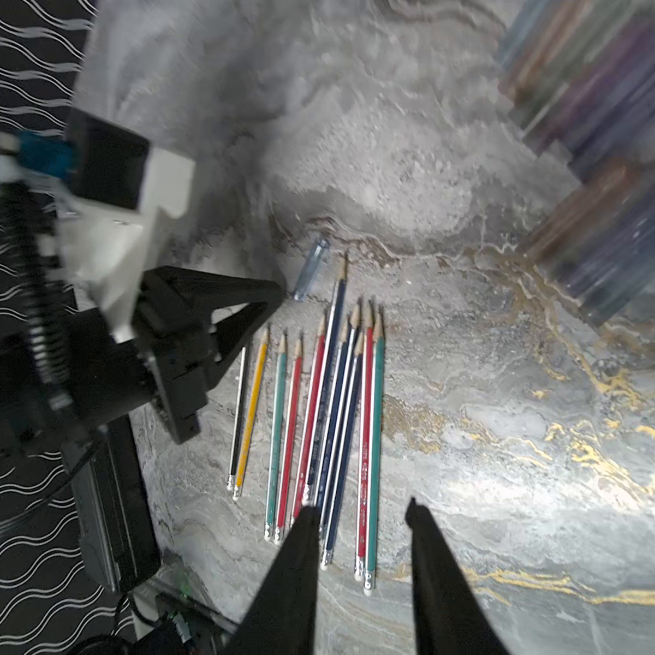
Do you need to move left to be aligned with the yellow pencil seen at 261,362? Yes
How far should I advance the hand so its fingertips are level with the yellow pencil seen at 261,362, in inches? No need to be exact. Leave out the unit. 8
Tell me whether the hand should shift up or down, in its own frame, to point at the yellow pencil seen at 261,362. down
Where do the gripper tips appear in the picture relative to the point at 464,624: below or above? Above
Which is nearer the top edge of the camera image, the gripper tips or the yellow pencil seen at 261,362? The yellow pencil seen at 261,362
